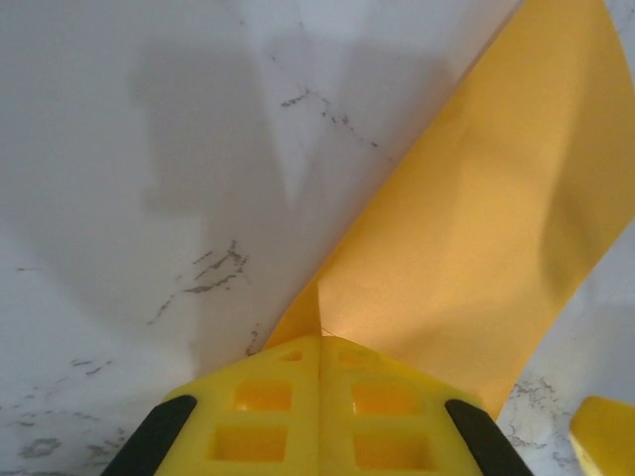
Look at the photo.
### From this vantage point, how far off is point x=610, y=283?
15.2 cm

### From this vantage point, how far off is point x=290, y=335?
8.7 cm

### From this vantage point, how far off is point x=255, y=213?
7.8 cm

### From this vantage point, how far off is point x=63, y=347?
6.8 cm

### From this vantage point, how far off is point x=483, y=336?
12.0 cm

